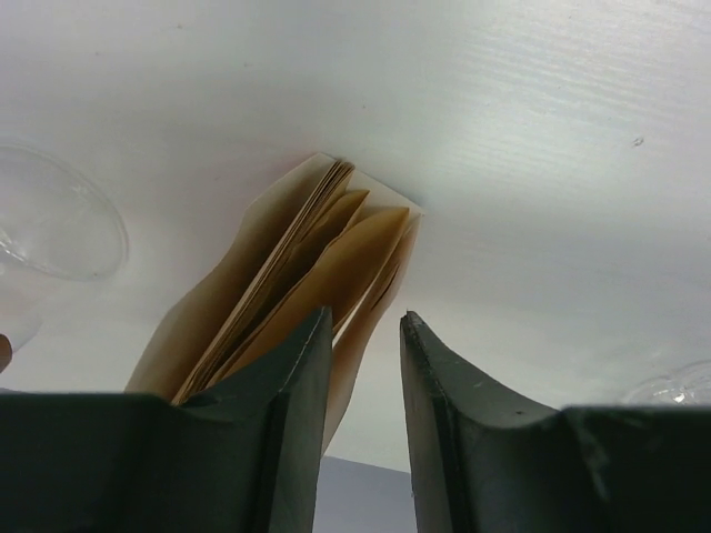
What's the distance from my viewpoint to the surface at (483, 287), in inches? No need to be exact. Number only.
9
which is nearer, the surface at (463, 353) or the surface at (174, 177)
surface at (174, 177)
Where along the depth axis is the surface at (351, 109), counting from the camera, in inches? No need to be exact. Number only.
7
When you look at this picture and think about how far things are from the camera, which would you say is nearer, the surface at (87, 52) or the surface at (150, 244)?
surface at (87, 52)
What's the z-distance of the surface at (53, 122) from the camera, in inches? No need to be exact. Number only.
8
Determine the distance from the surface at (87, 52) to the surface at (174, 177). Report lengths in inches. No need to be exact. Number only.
2
